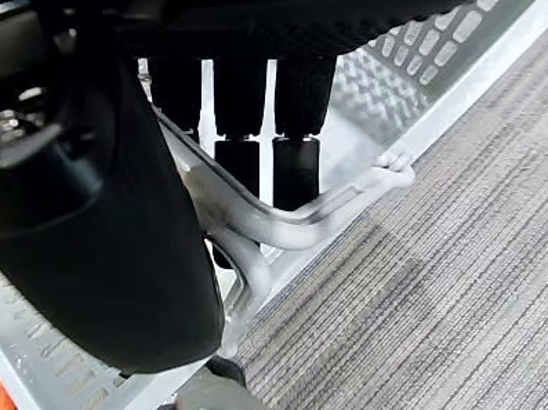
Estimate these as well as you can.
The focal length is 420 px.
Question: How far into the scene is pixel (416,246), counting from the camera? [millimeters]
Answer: It's 609 mm away.

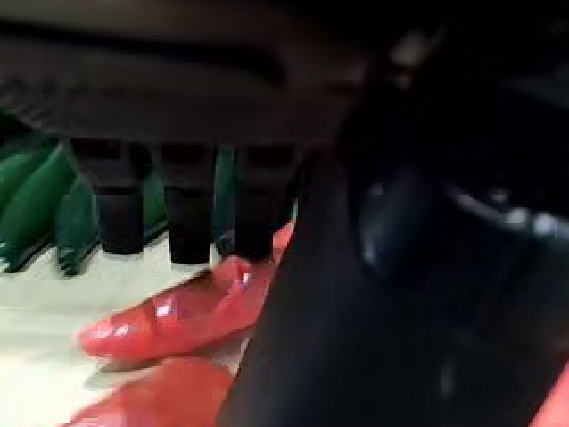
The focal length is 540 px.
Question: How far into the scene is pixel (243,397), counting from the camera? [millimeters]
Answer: It's 62 mm away.

